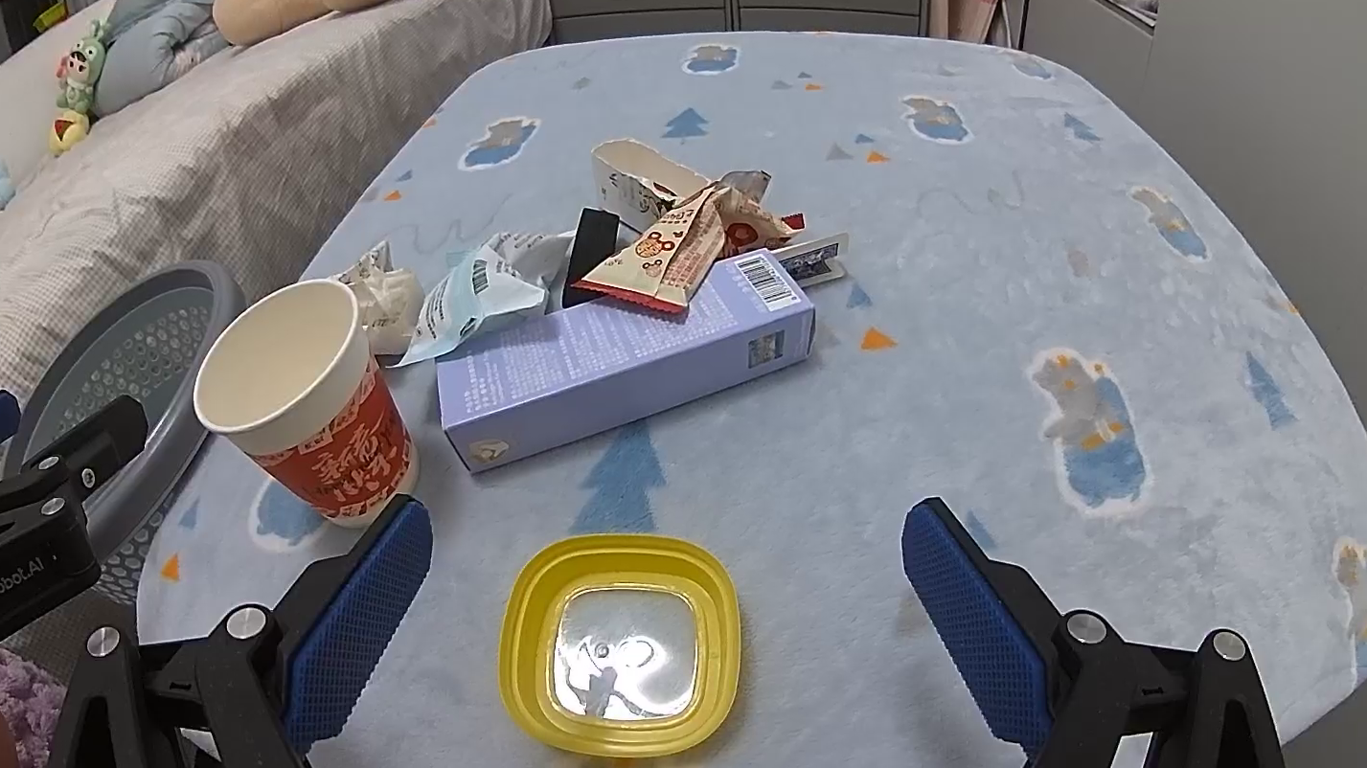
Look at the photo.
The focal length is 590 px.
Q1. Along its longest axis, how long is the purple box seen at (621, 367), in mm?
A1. 149 mm

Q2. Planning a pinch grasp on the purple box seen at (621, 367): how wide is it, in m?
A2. 0.050 m

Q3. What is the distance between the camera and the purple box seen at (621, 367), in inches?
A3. 8.4 in

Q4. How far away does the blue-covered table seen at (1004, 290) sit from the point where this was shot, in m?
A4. 0.267 m

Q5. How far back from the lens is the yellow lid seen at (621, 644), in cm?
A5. 16.9 cm

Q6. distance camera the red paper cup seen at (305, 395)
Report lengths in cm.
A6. 15.2 cm

